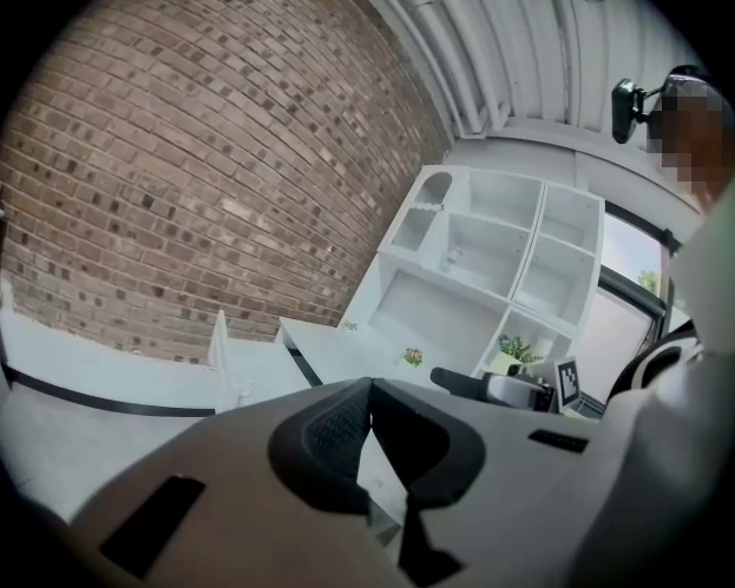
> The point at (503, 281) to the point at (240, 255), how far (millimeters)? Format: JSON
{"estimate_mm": 1214}
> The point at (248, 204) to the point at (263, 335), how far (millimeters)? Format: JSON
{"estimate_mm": 637}
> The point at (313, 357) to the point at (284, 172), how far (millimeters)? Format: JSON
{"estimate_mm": 745}
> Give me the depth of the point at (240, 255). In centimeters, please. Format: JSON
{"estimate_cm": 63.7}
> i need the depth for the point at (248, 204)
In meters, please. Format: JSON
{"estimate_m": 0.580}
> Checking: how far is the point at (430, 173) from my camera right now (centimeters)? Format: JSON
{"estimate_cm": 93.0}
